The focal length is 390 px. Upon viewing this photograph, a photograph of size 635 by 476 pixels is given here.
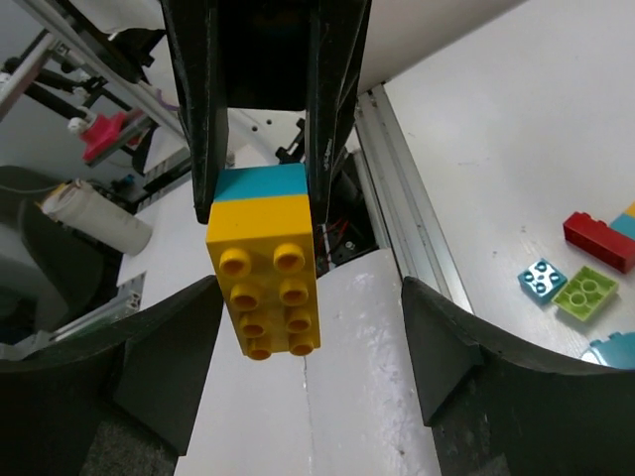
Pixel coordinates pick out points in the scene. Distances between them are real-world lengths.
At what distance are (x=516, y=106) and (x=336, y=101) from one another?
485 mm

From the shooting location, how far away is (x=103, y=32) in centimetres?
40.6

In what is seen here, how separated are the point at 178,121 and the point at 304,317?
0.687m

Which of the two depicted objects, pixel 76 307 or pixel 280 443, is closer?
pixel 280 443

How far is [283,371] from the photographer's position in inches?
19.84

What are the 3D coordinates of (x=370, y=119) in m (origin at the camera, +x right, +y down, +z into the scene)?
(0.078, -0.203, 0.681)

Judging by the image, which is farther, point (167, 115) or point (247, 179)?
point (167, 115)

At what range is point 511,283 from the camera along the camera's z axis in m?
0.409

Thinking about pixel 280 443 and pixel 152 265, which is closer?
pixel 280 443

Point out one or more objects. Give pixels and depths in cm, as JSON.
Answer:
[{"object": "yellow brick", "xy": [266, 273], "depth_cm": 12.0}]

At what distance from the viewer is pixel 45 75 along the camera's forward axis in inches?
44.52

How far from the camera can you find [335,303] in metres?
0.507

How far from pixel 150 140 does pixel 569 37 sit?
1307 mm

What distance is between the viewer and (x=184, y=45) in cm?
12.5

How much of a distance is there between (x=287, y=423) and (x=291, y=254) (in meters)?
0.415

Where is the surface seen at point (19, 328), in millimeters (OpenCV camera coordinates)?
(-1847, 564, 2317)

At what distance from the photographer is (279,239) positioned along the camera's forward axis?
0.113 metres

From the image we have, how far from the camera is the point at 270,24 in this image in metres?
0.162
